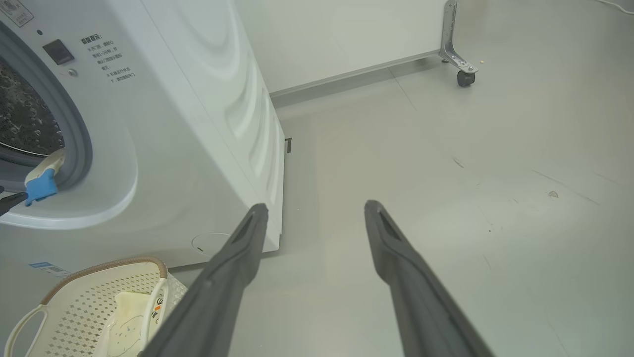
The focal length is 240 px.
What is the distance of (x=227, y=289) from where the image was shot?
69mm

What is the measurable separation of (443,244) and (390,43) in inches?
27.81

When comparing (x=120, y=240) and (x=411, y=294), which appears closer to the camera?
(x=411, y=294)

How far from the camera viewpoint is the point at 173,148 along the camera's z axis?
1.033 feet

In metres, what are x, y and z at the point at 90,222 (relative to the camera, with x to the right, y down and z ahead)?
(-0.401, 0.078, 0.422)

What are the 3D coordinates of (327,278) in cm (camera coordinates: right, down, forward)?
(2.3, 19.9, 48.6)

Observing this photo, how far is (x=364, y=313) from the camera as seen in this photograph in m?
0.431

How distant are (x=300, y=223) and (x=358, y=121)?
0.417m

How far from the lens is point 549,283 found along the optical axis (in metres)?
0.392

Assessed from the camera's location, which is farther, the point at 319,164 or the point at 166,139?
the point at 319,164

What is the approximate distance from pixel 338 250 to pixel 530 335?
33.7cm

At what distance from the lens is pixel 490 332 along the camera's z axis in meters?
0.368

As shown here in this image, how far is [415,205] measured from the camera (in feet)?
1.819

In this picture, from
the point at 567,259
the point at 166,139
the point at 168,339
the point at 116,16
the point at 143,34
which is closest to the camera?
the point at 168,339

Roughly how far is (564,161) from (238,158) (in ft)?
2.347

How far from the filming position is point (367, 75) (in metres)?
1.009

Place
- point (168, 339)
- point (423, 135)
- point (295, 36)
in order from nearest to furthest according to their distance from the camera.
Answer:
point (168, 339) → point (423, 135) → point (295, 36)

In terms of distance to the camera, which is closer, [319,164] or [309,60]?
[319,164]

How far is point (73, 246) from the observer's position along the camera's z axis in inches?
18.35

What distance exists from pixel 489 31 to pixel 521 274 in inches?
43.52

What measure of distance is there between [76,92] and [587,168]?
3.023 feet

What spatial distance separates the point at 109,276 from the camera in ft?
1.567

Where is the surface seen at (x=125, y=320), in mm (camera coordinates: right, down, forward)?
(-389, 289, 484)
